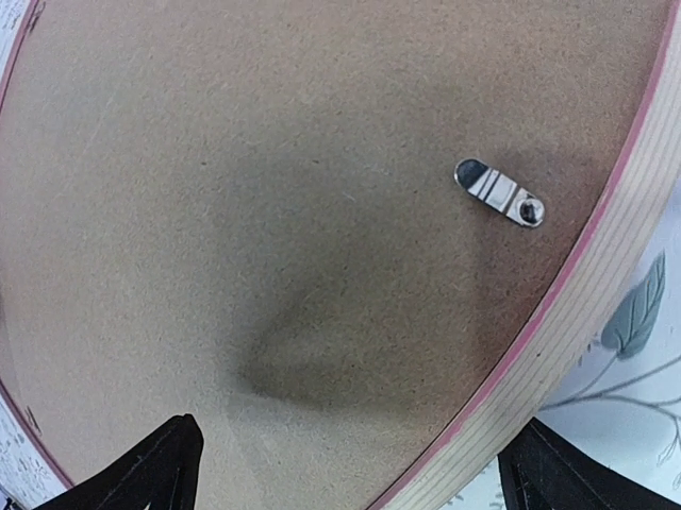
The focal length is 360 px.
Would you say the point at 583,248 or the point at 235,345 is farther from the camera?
the point at 235,345

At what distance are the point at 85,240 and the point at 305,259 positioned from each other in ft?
0.321

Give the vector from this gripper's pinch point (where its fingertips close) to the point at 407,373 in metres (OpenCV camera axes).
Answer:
(0.016, -0.020, 0.001)

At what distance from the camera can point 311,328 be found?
10.0 cm

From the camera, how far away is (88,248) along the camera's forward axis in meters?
0.122

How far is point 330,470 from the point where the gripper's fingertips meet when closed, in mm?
19

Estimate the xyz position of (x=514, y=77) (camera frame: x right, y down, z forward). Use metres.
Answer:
(0.046, -0.047, 0.082)

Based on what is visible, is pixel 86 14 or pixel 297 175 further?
pixel 86 14

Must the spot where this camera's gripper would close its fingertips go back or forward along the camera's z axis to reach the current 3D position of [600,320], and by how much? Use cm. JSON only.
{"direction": "back", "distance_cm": 2.0}

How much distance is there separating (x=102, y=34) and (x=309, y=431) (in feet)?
0.605

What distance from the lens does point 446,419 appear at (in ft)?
0.300

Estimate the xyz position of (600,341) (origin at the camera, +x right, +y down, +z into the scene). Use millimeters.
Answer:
(75, 26, 84)

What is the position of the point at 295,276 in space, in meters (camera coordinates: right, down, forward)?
(-0.013, 0.007, 0.100)

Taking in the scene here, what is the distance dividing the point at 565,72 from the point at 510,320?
0.228ft

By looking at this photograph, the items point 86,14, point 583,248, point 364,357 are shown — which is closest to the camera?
point 583,248

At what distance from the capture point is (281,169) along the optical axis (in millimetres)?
100

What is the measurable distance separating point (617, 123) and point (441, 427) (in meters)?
0.098

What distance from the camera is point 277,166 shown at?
100 millimetres

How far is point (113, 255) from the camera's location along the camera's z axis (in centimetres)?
11.8

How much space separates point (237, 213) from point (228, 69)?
0.048 metres

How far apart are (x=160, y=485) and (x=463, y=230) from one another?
0.104m

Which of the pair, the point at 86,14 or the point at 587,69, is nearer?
the point at 587,69

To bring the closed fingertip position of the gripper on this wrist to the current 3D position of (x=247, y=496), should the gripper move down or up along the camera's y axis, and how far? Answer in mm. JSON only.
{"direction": "down", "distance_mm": 39}

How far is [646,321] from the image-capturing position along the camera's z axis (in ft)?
0.259

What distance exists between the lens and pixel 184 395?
0.367 ft

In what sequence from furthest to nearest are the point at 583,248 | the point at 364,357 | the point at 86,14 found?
the point at 86,14, the point at 364,357, the point at 583,248

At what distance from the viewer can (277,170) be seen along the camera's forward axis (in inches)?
3.94
